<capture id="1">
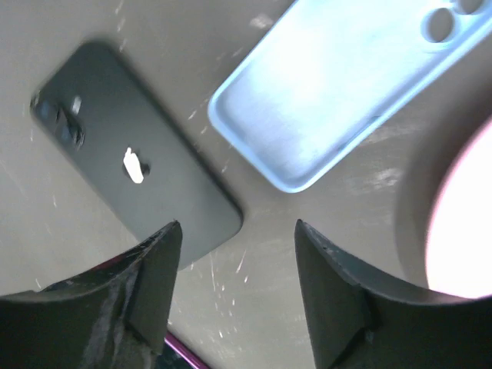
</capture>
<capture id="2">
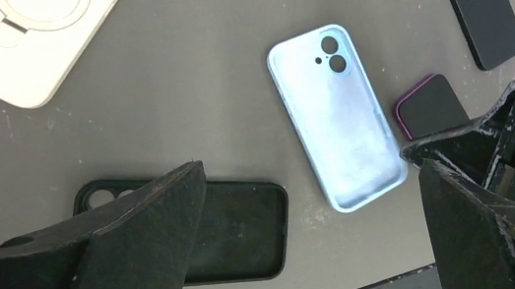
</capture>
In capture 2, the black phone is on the right.
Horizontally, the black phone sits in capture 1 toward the left.
